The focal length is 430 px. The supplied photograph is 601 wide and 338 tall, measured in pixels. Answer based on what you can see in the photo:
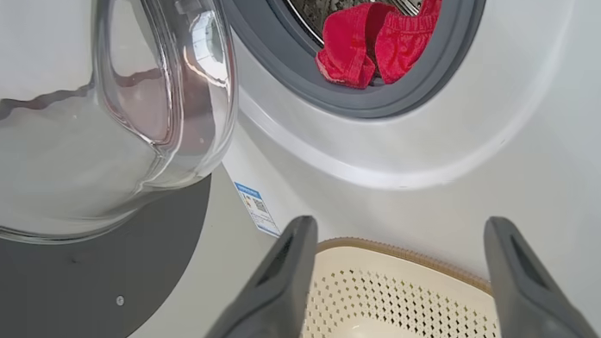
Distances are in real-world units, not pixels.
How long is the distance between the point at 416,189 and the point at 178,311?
463mm

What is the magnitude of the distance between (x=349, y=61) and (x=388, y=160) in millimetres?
120

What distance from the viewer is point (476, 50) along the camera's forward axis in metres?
0.30

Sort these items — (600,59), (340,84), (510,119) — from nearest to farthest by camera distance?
(600,59), (510,119), (340,84)

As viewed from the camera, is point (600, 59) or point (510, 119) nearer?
point (600, 59)

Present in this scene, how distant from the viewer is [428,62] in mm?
335

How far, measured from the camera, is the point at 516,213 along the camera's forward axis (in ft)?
1.11

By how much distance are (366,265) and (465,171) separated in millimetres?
215

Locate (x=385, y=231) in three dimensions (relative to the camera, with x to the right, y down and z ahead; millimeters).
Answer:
(101, 76, 501)

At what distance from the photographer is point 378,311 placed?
0.55m

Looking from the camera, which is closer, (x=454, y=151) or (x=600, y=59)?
(x=600, y=59)

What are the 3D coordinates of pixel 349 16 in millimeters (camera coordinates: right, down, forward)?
(55, -173, 476)

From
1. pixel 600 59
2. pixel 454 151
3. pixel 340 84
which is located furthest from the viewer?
pixel 340 84

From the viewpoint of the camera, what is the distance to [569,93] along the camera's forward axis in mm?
248

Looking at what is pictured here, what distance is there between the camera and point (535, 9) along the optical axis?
24.9cm

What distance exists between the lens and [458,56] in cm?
31.5

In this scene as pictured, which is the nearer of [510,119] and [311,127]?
[510,119]

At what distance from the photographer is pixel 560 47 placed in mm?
241

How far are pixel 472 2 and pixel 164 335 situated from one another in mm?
628

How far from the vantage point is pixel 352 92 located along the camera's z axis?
0.44 metres

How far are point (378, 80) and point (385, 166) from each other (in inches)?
3.85

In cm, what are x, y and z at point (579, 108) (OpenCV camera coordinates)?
(18.2, -4.0, 24.9)

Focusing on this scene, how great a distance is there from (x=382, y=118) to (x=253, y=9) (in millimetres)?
197
